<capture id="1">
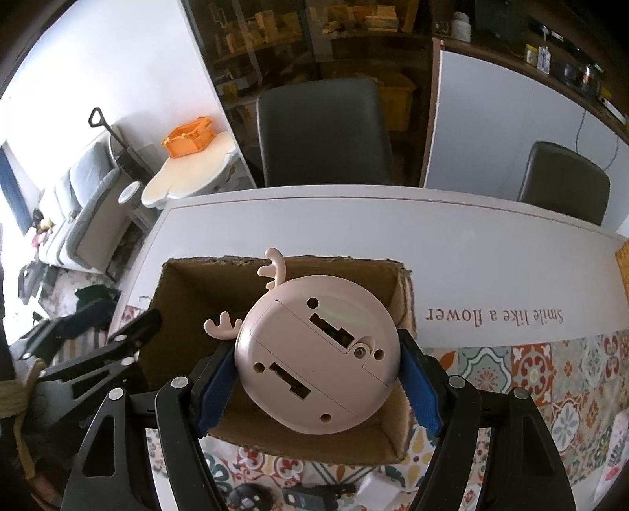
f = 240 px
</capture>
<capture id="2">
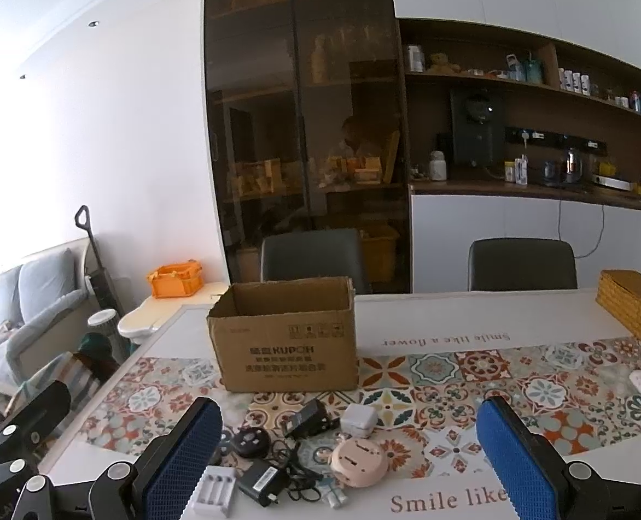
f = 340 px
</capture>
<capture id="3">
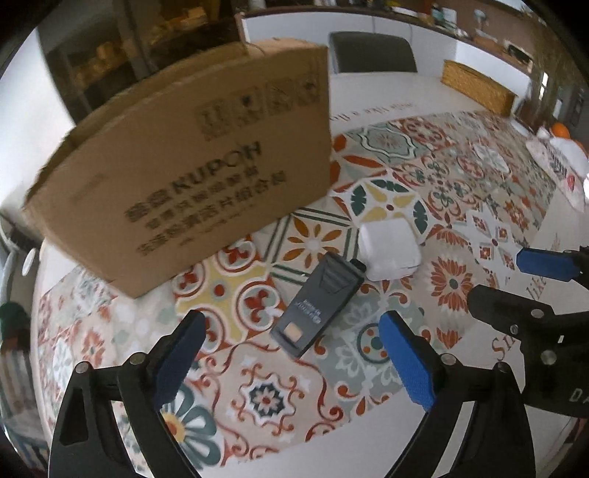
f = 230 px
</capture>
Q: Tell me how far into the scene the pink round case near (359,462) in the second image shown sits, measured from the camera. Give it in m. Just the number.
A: 0.343
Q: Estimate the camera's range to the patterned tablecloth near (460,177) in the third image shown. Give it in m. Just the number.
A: 0.228
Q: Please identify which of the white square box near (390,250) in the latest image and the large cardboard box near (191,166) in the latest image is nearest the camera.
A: large cardboard box
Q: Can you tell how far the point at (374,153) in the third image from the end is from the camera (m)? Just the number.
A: 0.649
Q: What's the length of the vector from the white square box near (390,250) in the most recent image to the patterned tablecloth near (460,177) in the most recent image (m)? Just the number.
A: 0.194
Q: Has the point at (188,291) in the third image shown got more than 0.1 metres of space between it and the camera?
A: Yes.
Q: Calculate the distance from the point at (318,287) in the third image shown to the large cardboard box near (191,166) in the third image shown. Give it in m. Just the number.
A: 0.108
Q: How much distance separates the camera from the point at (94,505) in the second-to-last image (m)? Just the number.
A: 0.050
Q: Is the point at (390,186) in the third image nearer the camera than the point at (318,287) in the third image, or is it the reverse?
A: point at (318,287) in the third image
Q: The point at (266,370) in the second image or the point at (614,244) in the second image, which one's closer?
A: point at (266,370) in the second image
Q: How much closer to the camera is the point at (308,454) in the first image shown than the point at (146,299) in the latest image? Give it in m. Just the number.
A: 0.066
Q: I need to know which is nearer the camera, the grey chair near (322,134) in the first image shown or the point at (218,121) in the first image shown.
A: grey chair near (322,134) in the first image shown
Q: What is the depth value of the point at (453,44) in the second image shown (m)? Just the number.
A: 1.335
